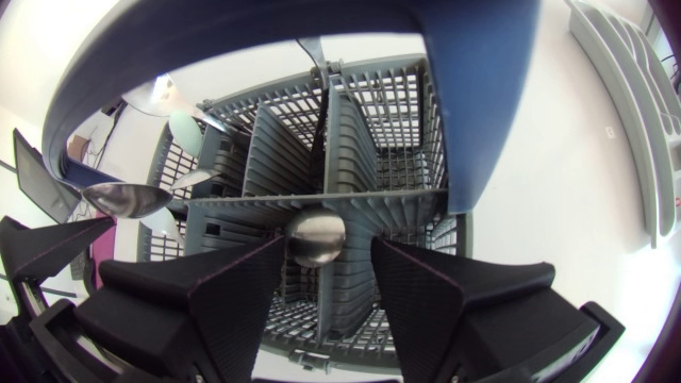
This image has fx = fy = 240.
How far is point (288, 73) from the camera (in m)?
0.311
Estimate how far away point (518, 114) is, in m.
0.188
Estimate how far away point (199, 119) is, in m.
0.168
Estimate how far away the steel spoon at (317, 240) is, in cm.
10.7
